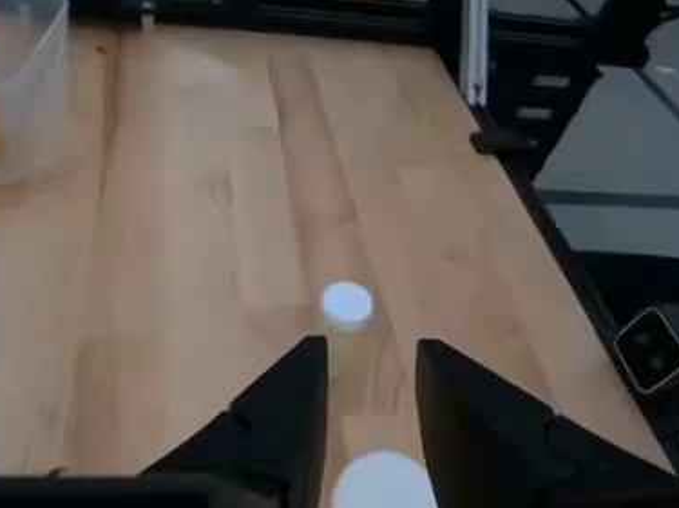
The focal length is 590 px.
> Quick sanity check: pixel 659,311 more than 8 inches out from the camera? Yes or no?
yes
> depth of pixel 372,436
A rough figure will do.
About 13 inches from the camera.
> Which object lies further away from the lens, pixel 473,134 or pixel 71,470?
Pixel 473,134 is farther.
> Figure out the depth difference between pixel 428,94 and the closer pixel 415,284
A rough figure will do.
Estimated 7 inches.
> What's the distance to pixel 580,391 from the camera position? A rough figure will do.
That's 15 inches.
